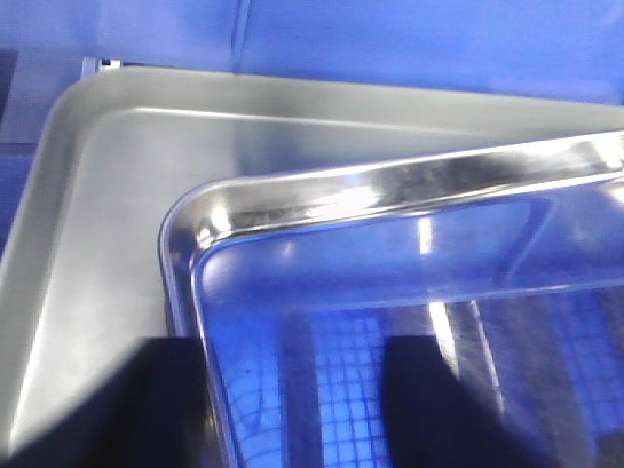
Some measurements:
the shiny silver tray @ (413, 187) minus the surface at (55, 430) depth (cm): 17.8
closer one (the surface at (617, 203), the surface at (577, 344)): surface at (577, 344)
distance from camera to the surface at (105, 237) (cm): 22.0
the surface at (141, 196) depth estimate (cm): 23.2
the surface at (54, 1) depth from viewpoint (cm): 22.7
